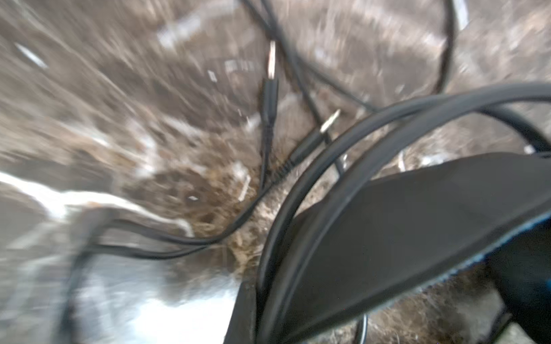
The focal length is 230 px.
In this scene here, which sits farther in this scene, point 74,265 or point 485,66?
point 485,66

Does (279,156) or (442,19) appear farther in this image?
(442,19)

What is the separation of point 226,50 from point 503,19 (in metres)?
0.181

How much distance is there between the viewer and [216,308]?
11.4cm

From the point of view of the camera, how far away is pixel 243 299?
7.7cm

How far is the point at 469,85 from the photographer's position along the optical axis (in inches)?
5.87

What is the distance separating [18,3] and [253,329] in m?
0.147

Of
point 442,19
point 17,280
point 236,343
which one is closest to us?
point 236,343

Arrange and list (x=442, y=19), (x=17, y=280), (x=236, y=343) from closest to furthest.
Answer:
(x=236, y=343), (x=17, y=280), (x=442, y=19)

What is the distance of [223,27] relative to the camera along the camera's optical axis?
4.20 inches

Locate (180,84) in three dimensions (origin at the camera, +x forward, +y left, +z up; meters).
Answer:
(0.103, 0.045, 0.039)

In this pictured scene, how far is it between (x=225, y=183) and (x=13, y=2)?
11.1 centimetres

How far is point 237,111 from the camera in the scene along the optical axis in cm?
11.1

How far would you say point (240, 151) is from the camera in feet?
0.369

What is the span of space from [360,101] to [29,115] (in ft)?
0.514

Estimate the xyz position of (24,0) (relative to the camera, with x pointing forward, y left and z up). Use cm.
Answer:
(8.5, 10.3, 6.6)

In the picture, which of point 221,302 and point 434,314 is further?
point 434,314

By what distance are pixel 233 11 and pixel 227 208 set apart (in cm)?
9.1

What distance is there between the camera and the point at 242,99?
0.365ft

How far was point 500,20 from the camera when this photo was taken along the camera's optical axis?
6.02 inches

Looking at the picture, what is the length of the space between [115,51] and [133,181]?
0.055 meters

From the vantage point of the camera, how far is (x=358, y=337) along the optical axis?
0.451ft

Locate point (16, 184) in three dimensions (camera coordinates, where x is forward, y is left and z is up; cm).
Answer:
(8.8, 10.9, -0.5)
